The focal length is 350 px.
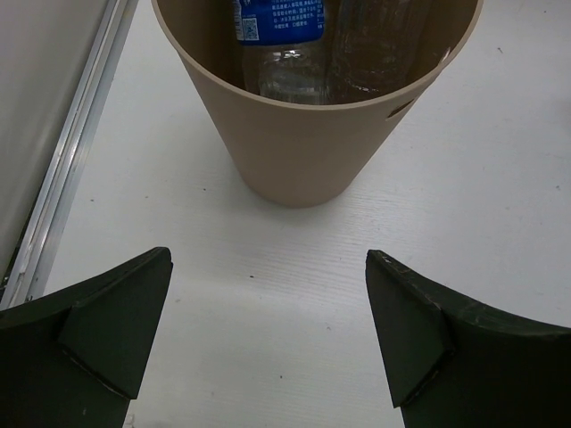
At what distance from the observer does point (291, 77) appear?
258 millimetres

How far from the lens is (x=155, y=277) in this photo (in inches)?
5.27

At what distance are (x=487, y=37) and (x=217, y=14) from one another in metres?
0.399

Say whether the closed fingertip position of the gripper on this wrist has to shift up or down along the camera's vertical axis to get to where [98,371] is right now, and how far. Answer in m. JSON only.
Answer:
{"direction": "down", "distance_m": 0.025}

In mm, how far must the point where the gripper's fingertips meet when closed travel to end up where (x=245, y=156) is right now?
153

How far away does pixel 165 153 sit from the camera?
434mm

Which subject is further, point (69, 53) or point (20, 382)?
point (69, 53)

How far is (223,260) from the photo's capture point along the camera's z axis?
0.402 m

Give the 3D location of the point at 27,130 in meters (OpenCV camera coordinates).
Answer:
(-0.320, -0.110, 0.440)

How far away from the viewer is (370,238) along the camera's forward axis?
40.8 centimetres

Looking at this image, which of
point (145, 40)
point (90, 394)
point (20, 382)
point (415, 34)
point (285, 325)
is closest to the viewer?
point (20, 382)

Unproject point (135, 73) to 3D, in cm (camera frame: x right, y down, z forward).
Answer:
(-19.1, -19.1, 46.2)

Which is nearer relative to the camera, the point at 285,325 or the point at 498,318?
the point at 498,318

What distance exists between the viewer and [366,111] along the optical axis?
0.184 meters

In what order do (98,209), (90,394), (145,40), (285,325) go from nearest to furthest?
(90,394) → (285,325) → (98,209) → (145,40)

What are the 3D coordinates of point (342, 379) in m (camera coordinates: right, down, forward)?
(0.068, 0.173, 0.372)

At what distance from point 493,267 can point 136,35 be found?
545 millimetres

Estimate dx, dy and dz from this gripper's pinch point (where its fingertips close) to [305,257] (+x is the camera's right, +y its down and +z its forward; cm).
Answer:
(3.6, 2.9, 25.3)

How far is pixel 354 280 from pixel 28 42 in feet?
1.575

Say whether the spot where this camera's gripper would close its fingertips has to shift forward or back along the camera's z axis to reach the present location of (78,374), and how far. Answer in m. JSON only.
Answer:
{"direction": "back", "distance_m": 0.065}

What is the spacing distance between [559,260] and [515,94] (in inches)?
8.56

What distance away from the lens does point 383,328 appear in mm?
125

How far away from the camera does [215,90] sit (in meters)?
0.186

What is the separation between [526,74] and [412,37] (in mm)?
320

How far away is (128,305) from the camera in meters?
0.110

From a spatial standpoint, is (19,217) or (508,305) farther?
(19,217)

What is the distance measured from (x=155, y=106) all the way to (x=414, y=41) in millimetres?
327
